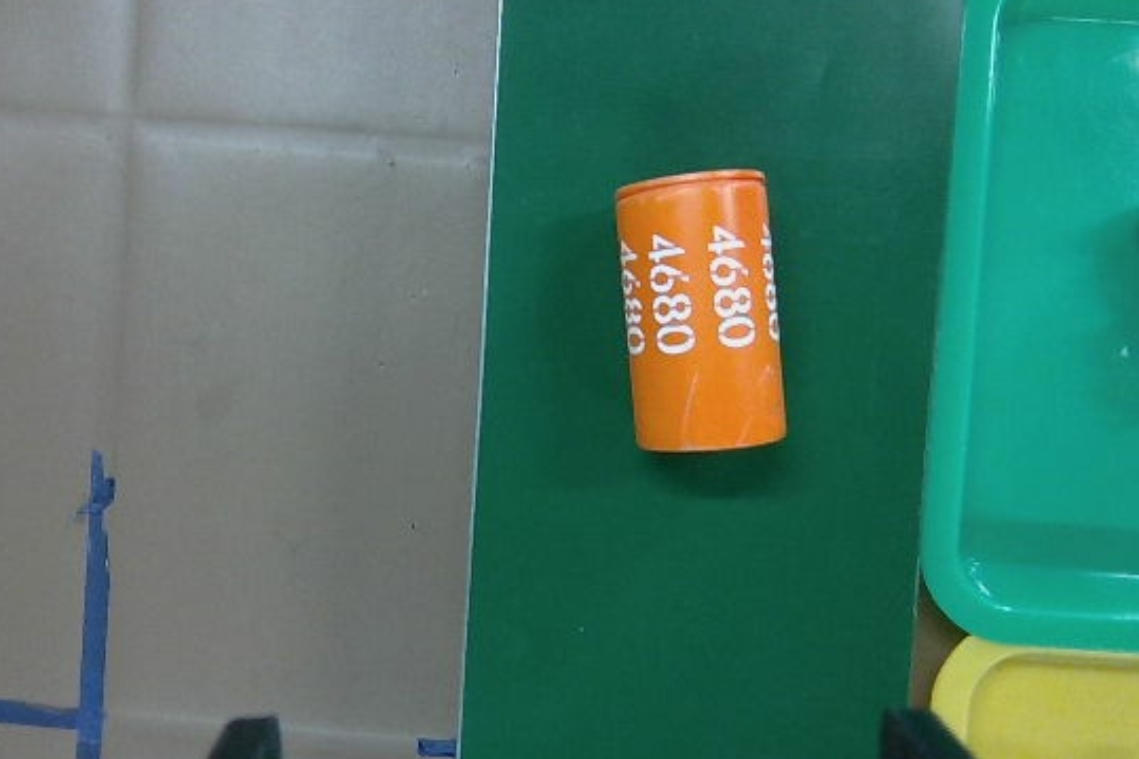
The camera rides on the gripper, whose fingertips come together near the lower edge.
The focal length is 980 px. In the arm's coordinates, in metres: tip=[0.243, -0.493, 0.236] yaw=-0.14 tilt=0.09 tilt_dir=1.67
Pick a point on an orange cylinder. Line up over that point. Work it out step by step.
Orange cylinder: at (698, 267)
Where the gripper would land: (552, 555)
Gap right in the picture ≈ 0.043 m
Gap up in the picture ≈ 0.091 m
Picture right, in the arm's axes = (cos(yaw), sin(yaw)) = (cos(-0.14), sin(-0.14)) = (0.990, -0.140)
Picture up, in the arm's axes = (-sin(yaw), cos(yaw)) = (0.140, 0.990)
Move = gap right × picture right + gap up × picture up = 0.043 × (0.990, -0.140) + 0.091 × (0.140, 0.990) = (0.055, 0.084) m
Goal = tip + move = (0.243, -0.493) + (0.055, 0.084) = (0.298, -0.409) m
Distance to move = √(0.055² + 0.084²) = 0.100 m
Lined up before moving (within 0.02 m)? 0.100 ≥ 0.02, so no
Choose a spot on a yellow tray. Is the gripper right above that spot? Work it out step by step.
Yellow tray: at (1070, 726)
Where the gripper would land: (552, 555)
Gap right in the picture ≈ 0.209 m
Gap up in the picture ≈ -0.084 m
Picture right, in the arm's axes = (cos(yaw), sin(yaw)) = (cos(-0.14), sin(-0.14)) = (0.990, -0.140)
Picture up, in the arm's axes = (-sin(yaw), cos(yaw)) = (0.140, 0.990)
Move = gap right × picture right + gap up × picture up = 0.209 × (0.990, -0.140) + (-0.084) × (0.140, 0.990) = (0.195, -0.112) m
Goal = tip + move = (0.243, -0.493) + (0.195, -0.112) = (0.438, -0.605) m
Distance to move = √(0.195² + (-0.112)²) = 0.225 m
Lined up (within 0.02 m)? 0.225 ≥ 0.02, so no
